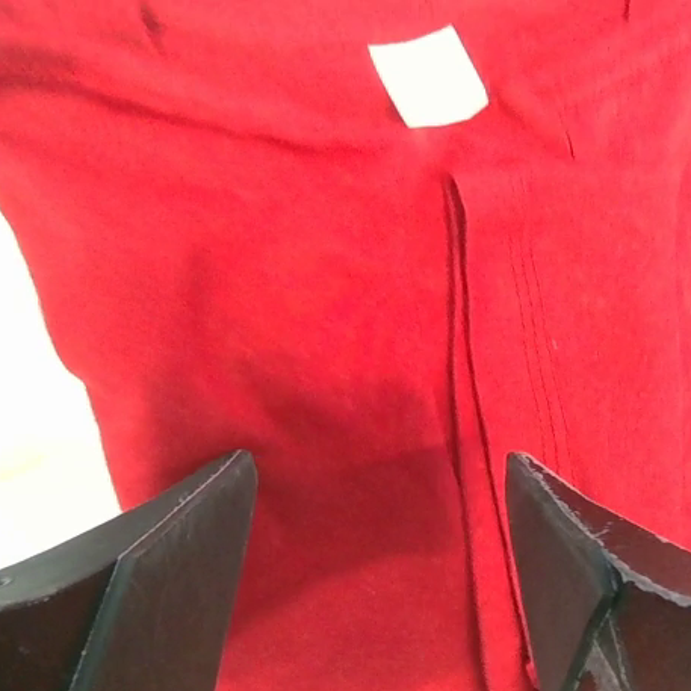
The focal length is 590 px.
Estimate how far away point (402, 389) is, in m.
0.169
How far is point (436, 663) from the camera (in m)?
0.177
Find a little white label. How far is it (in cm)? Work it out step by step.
Position in the image: (433, 82)
Edge pixels: (412, 41), (452, 122)
Size in the image = √((452 − 412)² + (122 − 41)²) = 90 px
Actual size ≈ 2.5 cm
Distance from the camera = focal length × actual size / size in the image = 590 × 2.5 / 90 = 16.4 cm
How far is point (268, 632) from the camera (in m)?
0.164
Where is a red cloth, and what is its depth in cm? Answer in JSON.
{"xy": [291, 277], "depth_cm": 16.1}
